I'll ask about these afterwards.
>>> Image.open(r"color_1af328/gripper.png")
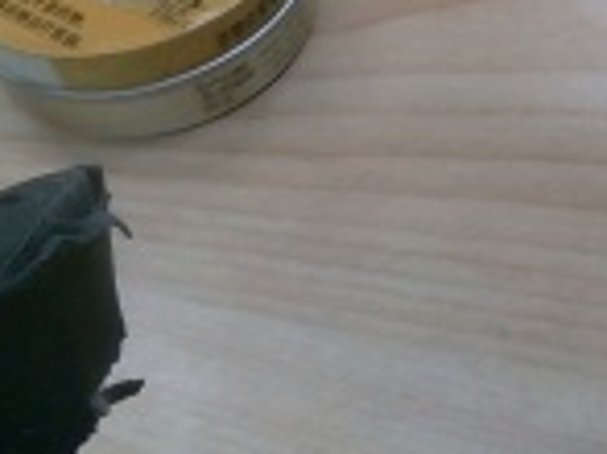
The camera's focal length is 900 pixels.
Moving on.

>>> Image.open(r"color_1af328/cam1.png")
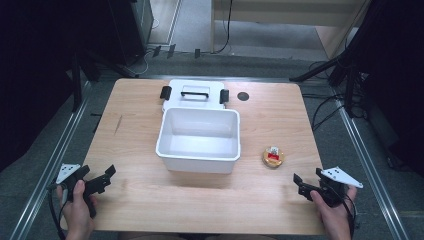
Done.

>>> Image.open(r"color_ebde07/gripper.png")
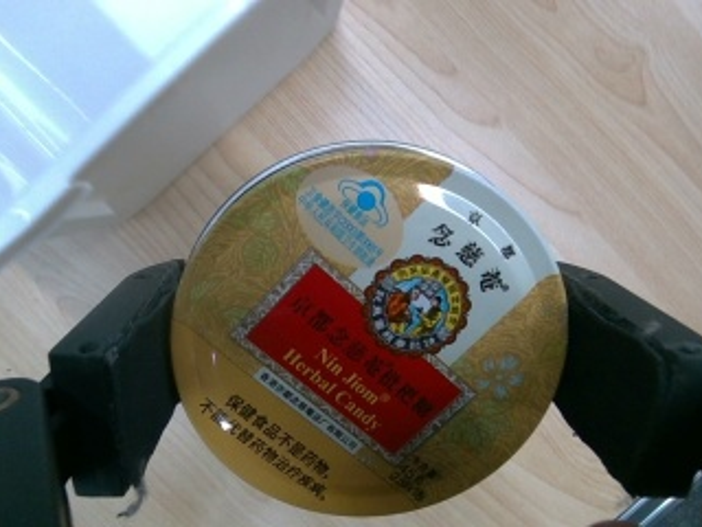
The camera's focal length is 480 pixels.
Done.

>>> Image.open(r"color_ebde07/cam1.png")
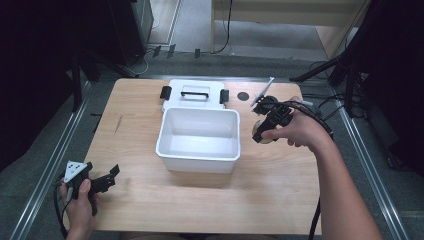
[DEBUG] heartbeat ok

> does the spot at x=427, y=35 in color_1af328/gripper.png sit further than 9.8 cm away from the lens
yes
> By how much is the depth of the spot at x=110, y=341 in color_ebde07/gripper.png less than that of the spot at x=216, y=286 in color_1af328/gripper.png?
8.6 cm
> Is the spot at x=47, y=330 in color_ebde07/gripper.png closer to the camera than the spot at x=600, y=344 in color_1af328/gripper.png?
no
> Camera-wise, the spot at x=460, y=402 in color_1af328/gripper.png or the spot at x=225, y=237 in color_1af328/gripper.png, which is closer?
the spot at x=460, y=402 in color_1af328/gripper.png
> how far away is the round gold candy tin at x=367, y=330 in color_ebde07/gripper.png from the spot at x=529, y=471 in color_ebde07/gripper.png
roughly 23.9 cm
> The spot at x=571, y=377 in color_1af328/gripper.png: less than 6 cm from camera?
no
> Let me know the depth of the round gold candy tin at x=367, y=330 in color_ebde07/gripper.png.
roughly 7.9 cm
